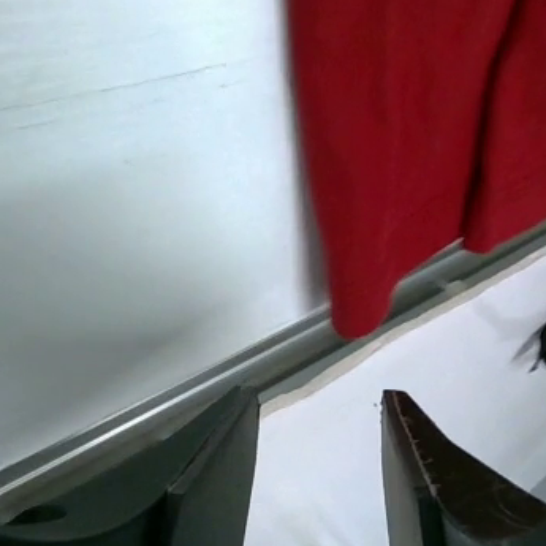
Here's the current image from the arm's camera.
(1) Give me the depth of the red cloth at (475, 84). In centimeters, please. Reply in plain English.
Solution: The depth of the red cloth at (475, 84) is 19.2 centimeters.
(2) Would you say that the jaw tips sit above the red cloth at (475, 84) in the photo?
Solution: No.
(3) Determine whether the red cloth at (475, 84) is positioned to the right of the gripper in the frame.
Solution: Yes.
